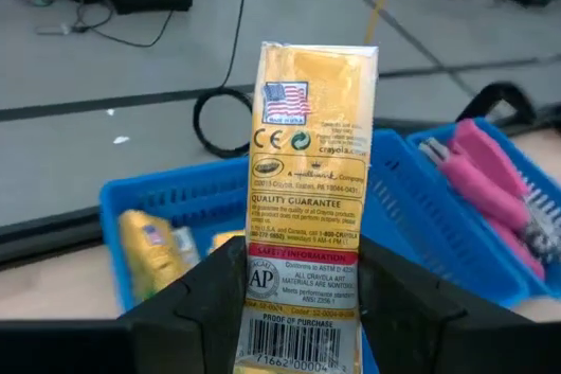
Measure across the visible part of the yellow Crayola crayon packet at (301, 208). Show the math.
Real span ≈ 3.2 cm
Edge pixels: (247, 206), (362, 212)
Span in pixels = sqrt((362 - 247)^2 + (212 - 206)^2) = 115 px
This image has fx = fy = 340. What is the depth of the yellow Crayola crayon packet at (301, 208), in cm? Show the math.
Depth = focal length * real span / span in pixels = 340 * 3.2 / 115 = 9.5 cm
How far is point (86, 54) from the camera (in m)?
1.658
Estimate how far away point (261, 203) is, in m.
0.096
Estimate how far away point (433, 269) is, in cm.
26.8
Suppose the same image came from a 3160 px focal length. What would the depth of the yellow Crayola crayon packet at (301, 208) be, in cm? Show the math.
Depth = focal length * real span / span in pixels = 3160 * 3.2 / 115 = 87.9 cm
